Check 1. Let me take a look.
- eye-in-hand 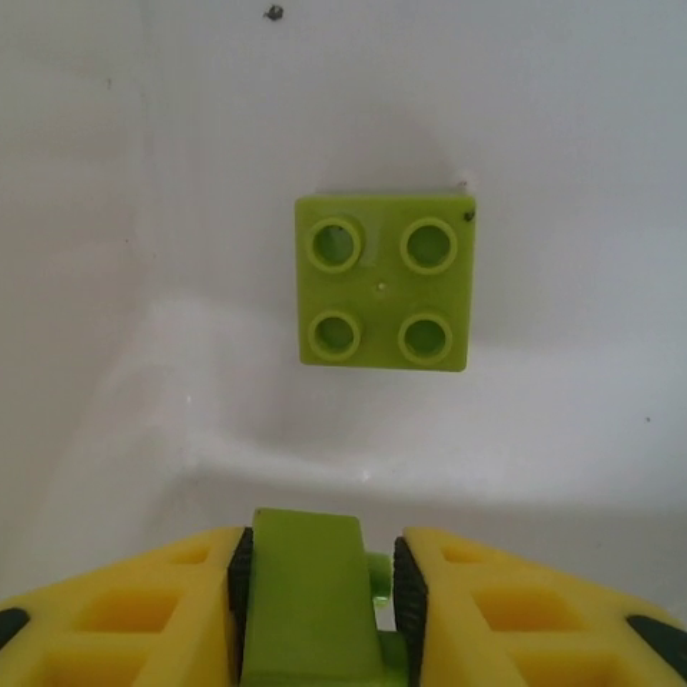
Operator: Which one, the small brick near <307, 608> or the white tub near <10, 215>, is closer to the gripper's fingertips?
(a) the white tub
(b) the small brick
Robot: (b)
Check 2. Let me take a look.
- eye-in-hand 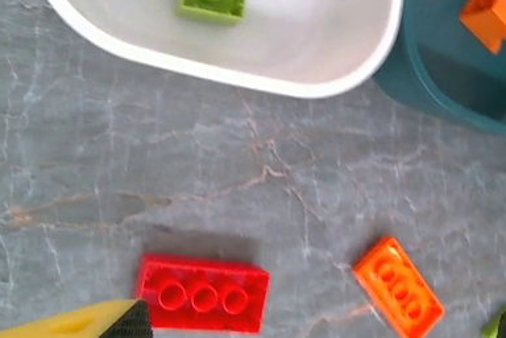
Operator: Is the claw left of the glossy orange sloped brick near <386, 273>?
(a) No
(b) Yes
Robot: (b)
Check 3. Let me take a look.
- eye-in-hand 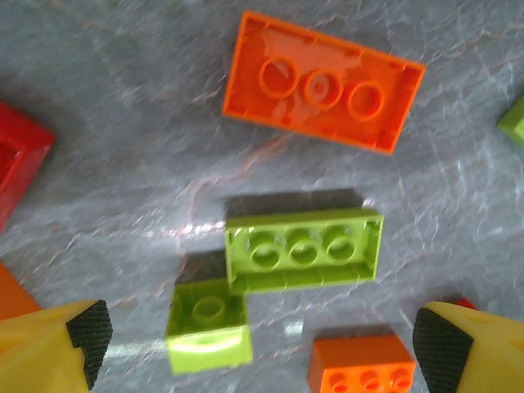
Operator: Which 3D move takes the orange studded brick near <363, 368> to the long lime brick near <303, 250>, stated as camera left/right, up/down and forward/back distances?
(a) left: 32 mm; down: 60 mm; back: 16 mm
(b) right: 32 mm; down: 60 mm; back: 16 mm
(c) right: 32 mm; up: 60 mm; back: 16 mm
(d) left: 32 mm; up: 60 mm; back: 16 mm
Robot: (d)
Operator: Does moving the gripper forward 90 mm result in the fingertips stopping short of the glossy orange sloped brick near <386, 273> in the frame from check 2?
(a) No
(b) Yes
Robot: (b)
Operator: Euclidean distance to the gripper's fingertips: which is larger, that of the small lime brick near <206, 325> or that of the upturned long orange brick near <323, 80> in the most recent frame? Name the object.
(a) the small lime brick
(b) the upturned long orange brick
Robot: (b)
